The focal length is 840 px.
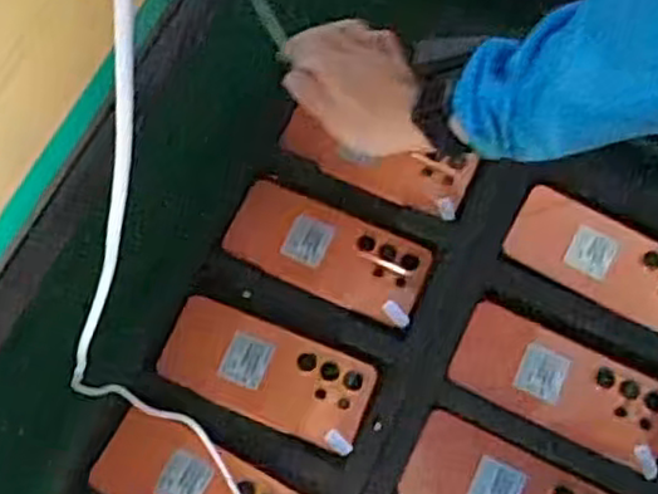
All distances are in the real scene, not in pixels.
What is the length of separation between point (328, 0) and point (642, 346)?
595 mm

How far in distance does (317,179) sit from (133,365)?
0.24 meters

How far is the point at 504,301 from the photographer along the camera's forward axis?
2.442 ft

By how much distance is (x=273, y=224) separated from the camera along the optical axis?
756 mm

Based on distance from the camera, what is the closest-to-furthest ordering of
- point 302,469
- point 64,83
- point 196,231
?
point 64,83, point 302,469, point 196,231

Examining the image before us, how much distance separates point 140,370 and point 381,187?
0.27 m

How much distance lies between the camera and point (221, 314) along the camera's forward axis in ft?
2.37

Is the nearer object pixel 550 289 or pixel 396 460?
pixel 396 460

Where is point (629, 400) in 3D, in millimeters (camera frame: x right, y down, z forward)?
(239, 123, 715)

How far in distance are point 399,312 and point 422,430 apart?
0.333ft

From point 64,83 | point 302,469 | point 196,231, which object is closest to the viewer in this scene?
point 64,83

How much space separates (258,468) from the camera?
26.42 inches

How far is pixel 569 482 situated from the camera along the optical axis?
0.69 m

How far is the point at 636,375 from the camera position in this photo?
2.376ft

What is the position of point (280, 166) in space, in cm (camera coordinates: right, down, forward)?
(-4.5, -7.3, 77.1)

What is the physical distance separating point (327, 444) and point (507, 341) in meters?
0.18

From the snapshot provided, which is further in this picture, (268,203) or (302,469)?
(268,203)

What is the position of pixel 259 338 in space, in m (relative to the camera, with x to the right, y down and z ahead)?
(-0.060, 0.078, 0.718)

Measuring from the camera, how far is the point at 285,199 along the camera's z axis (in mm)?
764

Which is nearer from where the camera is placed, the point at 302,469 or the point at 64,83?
the point at 64,83

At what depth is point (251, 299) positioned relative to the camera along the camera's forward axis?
73.1 centimetres

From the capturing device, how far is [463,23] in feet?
3.68

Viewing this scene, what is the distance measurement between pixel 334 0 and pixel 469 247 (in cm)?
47.0
